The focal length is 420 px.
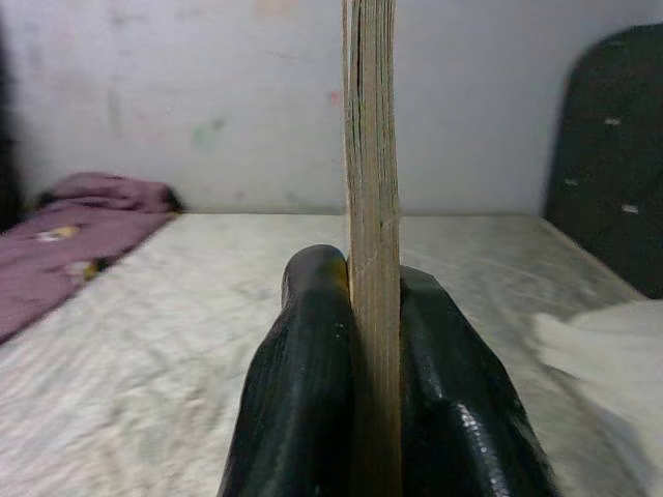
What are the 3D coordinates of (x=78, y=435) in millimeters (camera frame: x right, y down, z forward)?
(-368, 273, 603)

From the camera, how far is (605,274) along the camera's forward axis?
3.354 ft

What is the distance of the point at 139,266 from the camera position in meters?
1.11

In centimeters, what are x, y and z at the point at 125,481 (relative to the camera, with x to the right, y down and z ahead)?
(-26.3, 29.9, 53.1)

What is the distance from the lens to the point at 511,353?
760 mm

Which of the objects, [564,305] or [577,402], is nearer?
[577,402]

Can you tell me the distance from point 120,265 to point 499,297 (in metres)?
0.96

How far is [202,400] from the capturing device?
0.66m

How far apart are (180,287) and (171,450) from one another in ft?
1.60

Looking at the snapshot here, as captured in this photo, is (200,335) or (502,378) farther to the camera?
(200,335)

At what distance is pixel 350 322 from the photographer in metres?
0.07

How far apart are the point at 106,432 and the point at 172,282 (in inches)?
18.16

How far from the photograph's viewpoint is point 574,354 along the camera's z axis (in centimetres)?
64.8

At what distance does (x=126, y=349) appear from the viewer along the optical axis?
2.570 feet

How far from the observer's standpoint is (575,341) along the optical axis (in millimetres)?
661

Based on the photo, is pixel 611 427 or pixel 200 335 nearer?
pixel 611 427
